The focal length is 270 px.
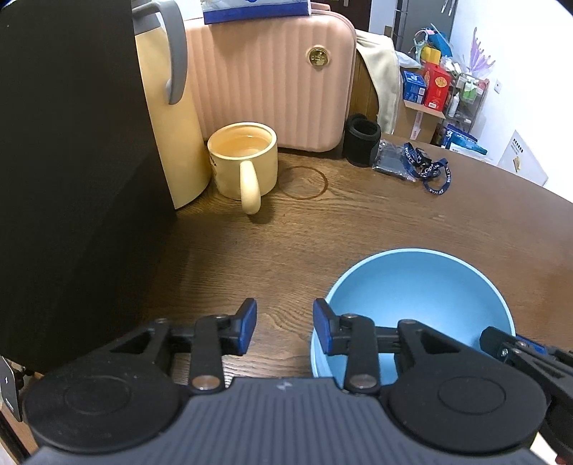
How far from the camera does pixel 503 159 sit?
113.3 cm

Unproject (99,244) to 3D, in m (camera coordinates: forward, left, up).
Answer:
(0.191, 0.161, -0.005)

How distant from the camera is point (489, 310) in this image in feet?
0.53

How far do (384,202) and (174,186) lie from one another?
0.30 meters

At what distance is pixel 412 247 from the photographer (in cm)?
33.3

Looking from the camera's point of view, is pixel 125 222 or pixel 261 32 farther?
pixel 261 32

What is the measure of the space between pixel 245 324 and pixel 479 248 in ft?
1.26

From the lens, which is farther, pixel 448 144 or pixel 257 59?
pixel 448 144

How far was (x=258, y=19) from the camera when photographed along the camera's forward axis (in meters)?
0.26

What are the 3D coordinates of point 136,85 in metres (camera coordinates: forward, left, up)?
(0.190, 0.138, 0.142)

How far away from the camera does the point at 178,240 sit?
33.8 cm

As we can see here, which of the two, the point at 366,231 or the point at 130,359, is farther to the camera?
the point at 366,231

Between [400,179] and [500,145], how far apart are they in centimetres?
144.5

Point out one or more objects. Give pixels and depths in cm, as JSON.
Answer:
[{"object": "brown wooden table", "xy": [358, 222], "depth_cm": 35.8}, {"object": "black cylinder", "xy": [362, 140], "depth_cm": 38.6}, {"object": "pink suitcase", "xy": [269, 78], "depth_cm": 33.8}, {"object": "light blue bowl", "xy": [419, 297], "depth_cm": 19.8}, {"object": "dark panel", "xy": [72, 178], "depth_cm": 14.6}, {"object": "blue lanyard", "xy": [429, 167], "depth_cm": 40.9}]

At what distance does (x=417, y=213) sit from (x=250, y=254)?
0.25 m

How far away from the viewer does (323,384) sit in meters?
0.06

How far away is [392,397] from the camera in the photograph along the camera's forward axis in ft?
0.17

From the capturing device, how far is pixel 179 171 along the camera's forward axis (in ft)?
1.08
